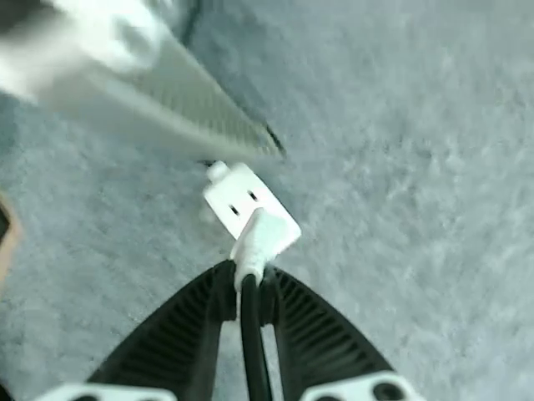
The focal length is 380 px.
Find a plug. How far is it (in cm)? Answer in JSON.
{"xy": [236, 192], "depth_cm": 19.2}
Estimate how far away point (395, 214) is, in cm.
22.2
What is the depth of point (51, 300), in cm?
19.7
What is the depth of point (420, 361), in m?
0.223
